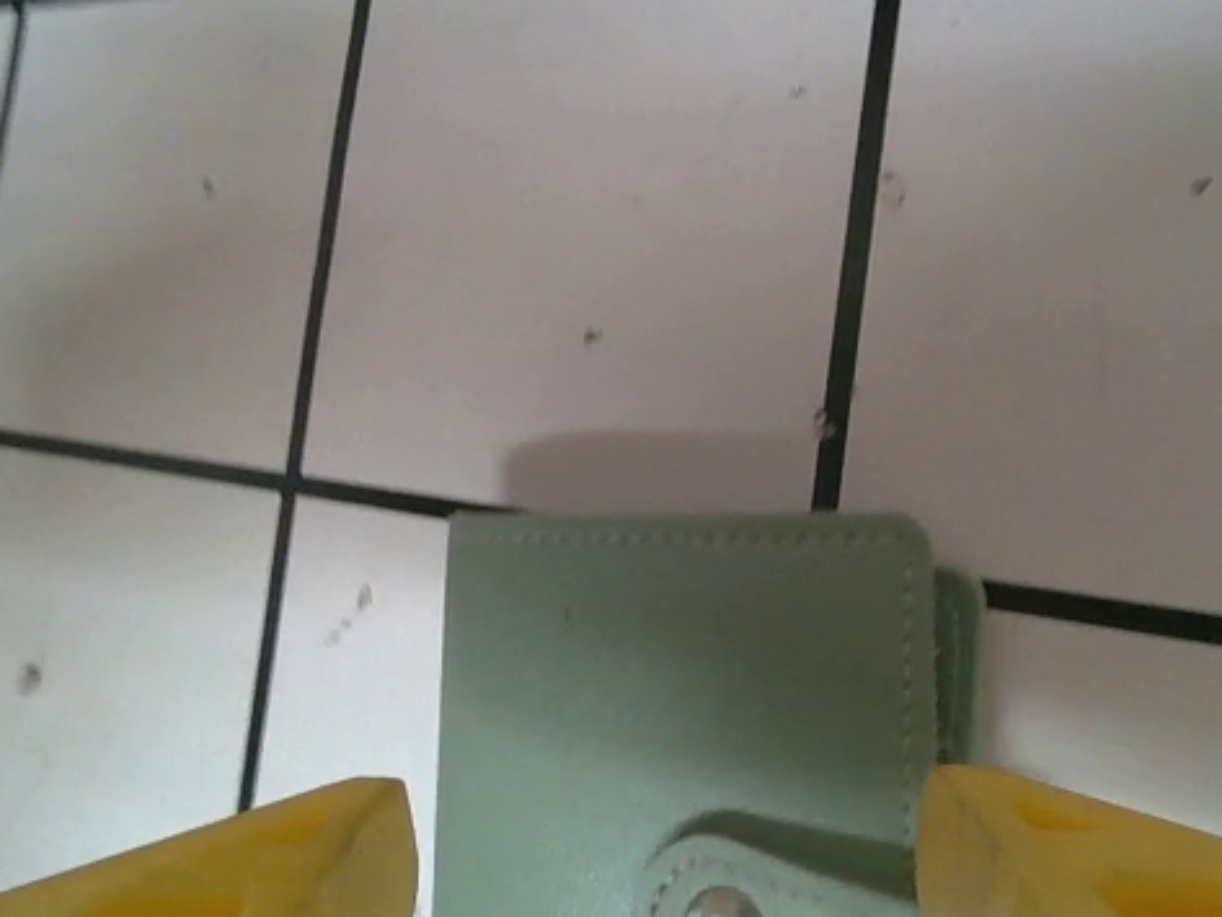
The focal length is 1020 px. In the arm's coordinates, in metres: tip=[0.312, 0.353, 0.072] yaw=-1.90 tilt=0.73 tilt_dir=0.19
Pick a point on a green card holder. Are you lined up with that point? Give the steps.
Green card holder: pixel (696, 711)
Going straight down, the gripper lands at: (793, 764)
Offset right in the picture ≈ -0.014 m
Offset up in the picture ≈ 0.006 m
Picture right, in the arm's axes = (cos(yaw), sin(yaw)) = (cos(-1.90), sin(-1.90)) = (-0.323, -0.946)
Picture up, in the arm's axes = (-sin(yaw), cos(yaw)) = (0.946, -0.323)
Move = offset right × picture right + offset up × picture up = -0.014 × (-0.323, -0.946) + 0.006 × (0.946, -0.323) = (0.010, 0.011) m
Target = tip + move = (0.312, 0.353) + (0.010, 0.011) = (0.322, 0.364) m
Length of the move = √(0.010² + 0.011²) = 0.015 m
Lined up (within 0.02 m)? 0.015 < 0.02, so yes
